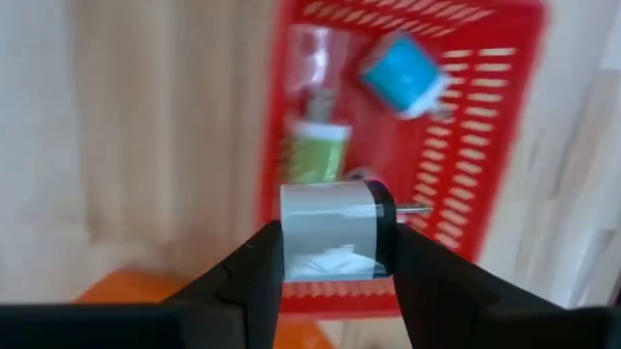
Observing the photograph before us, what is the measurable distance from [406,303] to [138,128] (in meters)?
0.15

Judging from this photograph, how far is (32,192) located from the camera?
6.61 inches

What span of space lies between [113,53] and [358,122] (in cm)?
12.8

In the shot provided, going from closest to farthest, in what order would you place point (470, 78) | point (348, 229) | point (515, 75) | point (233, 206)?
point (348, 229) → point (515, 75) → point (470, 78) → point (233, 206)

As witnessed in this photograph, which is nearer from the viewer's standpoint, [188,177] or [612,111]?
[188,177]

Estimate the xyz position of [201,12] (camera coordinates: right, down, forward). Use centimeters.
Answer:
(-5.3, -7.8, 16.3)

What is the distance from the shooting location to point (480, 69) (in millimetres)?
168

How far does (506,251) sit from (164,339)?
10.59 inches

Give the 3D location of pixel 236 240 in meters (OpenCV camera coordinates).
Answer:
(-0.044, 0.039, 0.200)

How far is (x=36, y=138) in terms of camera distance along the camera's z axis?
16.2 centimetres

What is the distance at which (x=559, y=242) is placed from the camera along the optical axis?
25.8 cm

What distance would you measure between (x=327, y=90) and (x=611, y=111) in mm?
205

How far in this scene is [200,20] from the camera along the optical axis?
0.537 ft

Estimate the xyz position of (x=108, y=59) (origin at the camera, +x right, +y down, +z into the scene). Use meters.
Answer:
(-0.097, -0.055, 0.160)

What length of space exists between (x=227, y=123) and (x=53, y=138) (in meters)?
0.09

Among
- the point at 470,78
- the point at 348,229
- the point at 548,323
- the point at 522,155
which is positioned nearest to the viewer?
the point at 548,323

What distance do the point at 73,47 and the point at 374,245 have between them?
0.532ft

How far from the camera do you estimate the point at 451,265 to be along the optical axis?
7.5cm

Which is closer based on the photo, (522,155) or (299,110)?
(299,110)

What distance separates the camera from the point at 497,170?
0.16m

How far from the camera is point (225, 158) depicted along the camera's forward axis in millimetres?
185

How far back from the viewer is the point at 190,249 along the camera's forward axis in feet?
0.64

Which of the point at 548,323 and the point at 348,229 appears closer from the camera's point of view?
the point at 548,323
